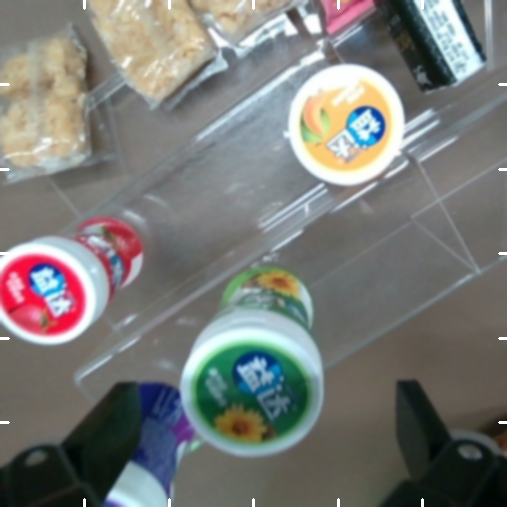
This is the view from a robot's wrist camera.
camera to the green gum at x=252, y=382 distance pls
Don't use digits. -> Six inches
